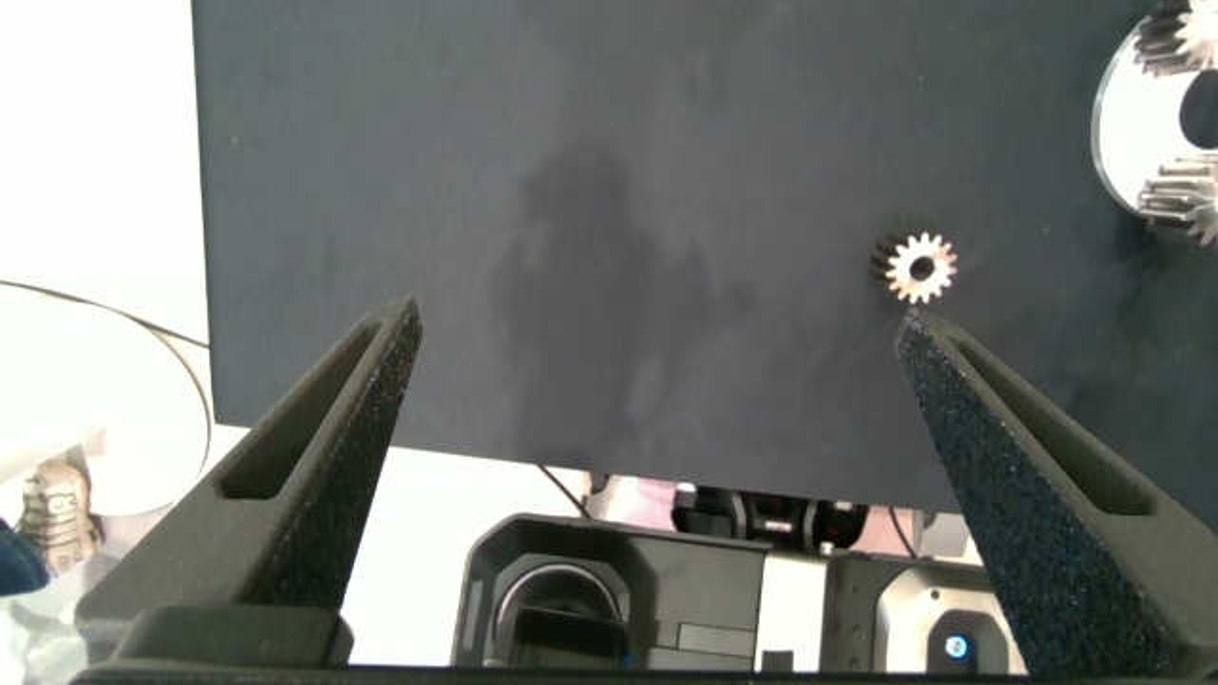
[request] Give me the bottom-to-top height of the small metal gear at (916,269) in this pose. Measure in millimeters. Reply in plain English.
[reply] It stands 26mm high.
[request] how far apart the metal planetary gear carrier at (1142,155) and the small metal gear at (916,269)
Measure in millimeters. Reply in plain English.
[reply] Roughly 148mm in a straight line.
